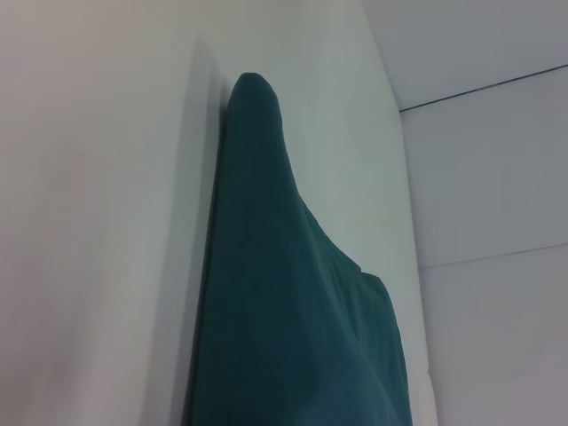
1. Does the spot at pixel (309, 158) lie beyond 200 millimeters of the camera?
yes
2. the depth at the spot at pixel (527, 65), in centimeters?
Its depth is about 106.8 centimeters.
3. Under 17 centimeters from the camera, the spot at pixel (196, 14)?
no
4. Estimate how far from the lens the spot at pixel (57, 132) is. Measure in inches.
The depth is 7.6 inches.
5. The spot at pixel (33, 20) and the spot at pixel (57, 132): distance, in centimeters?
Roughly 4.1 centimeters in a straight line.
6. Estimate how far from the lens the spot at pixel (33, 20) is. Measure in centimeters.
The depth is 19.4 centimeters.
